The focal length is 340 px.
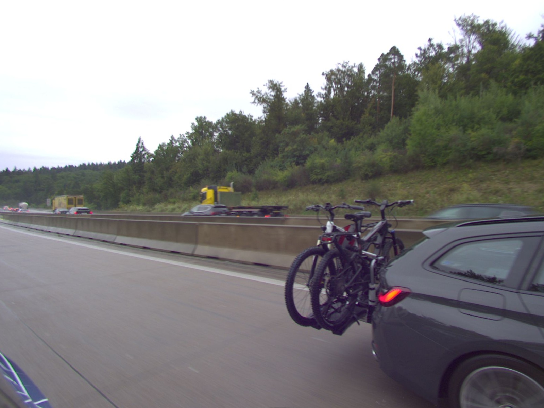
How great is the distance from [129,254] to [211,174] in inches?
2627

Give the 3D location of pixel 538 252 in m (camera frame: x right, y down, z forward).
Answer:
(2.38, 0.42, 2.96)

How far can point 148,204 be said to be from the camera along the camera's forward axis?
6606 cm

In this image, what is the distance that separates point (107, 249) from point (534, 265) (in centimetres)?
1404

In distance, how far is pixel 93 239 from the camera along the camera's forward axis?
16.6 metres

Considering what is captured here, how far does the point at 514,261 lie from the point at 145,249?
1255 cm

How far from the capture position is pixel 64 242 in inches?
647

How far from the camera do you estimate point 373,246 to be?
9.43 ft

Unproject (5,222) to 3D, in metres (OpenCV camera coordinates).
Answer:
(-29.73, 2.02, 38.70)

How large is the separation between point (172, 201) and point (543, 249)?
60.7 metres

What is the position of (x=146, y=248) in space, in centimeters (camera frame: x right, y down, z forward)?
(-464, 158, 1262)

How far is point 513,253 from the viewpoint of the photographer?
2.00m

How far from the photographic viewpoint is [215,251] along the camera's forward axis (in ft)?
32.4

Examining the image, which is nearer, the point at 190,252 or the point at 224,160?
the point at 190,252

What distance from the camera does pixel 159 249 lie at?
1193cm

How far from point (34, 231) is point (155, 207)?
1493 inches

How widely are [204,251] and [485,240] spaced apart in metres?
8.87

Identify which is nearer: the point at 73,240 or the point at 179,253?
the point at 179,253

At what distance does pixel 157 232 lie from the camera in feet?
40.4

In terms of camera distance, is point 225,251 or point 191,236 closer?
point 225,251

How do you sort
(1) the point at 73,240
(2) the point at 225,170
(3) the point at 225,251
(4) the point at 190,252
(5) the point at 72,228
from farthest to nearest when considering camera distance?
1. (2) the point at 225,170
2. (5) the point at 72,228
3. (1) the point at 73,240
4. (4) the point at 190,252
5. (3) the point at 225,251

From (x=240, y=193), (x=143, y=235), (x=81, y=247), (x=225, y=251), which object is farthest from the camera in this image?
(x=240, y=193)

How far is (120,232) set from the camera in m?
14.5
